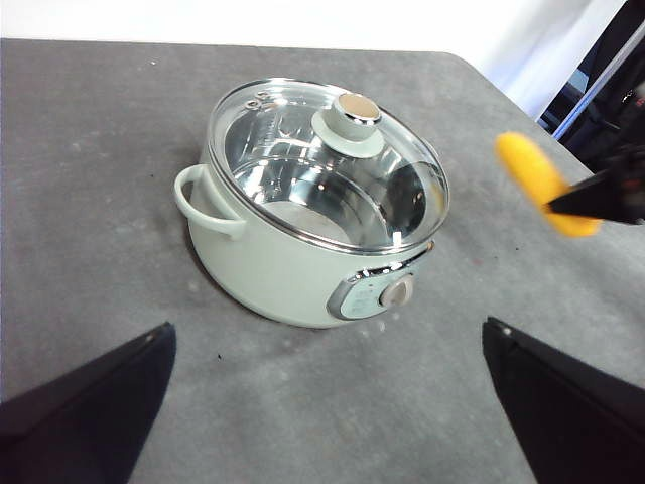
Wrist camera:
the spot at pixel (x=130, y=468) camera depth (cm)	10.7
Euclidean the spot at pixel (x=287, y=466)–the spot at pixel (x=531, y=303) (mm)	392
